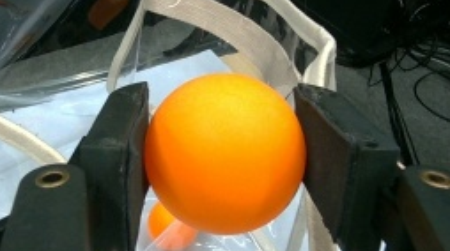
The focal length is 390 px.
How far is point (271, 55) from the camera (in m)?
0.252
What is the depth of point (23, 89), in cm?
30.6
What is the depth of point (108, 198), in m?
0.074
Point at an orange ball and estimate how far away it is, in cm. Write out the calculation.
Pixel: (179, 235)
Edges: (150, 217), (187, 247)
Span in pixels = √((187 − 150)² + (247 − 217)²) = 48 px
Real span ≈ 3.7 cm
Depth = focal length × real span ÷ span in pixels = 390 × 3.7 ÷ 48 = 30.1 cm
